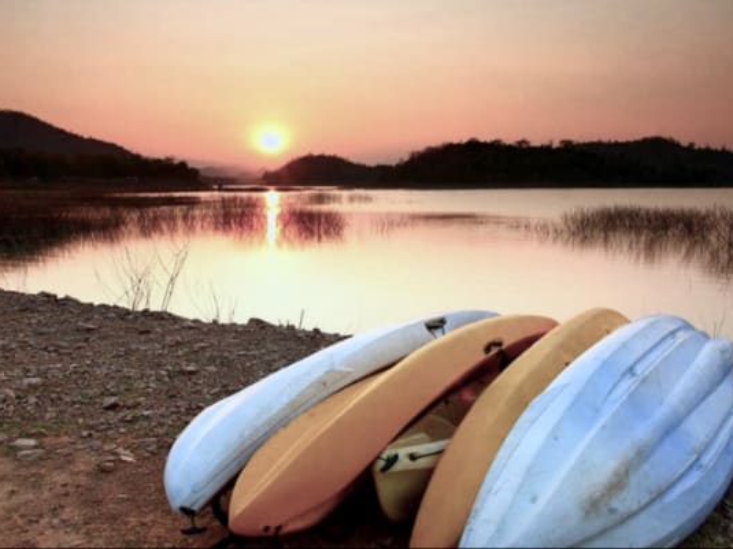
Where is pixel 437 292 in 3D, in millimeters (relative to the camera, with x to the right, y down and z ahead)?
(1202, 300, 11936)

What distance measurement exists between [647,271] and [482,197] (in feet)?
129

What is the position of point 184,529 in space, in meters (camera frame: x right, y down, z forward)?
(-0.70, 0.98, 2.71)

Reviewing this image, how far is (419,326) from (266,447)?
1.15 meters

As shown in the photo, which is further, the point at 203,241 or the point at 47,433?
the point at 203,241

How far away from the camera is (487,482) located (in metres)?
2.20

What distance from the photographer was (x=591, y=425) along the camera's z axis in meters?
2.37

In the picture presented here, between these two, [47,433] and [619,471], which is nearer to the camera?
[619,471]

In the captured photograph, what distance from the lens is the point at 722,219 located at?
16791 millimetres

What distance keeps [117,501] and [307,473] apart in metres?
1.09

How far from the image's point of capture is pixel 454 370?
2.87 m

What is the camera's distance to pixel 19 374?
15.4 ft

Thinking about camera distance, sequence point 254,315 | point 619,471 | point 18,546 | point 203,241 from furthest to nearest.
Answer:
1. point 203,241
2. point 254,315
3. point 18,546
4. point 619,471

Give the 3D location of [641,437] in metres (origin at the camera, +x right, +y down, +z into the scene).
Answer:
(0.92, 0.55, 2.37)

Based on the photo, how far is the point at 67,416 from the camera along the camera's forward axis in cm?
400

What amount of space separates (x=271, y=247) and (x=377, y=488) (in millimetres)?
14198

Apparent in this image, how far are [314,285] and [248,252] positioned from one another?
175 inches

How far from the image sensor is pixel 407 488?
8.19 feet

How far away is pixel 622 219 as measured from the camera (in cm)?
1963

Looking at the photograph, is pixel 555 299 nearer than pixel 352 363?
No

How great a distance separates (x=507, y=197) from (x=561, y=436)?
49.9m

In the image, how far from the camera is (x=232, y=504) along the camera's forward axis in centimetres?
242

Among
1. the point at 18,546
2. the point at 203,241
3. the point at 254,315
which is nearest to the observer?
the point at 18,546
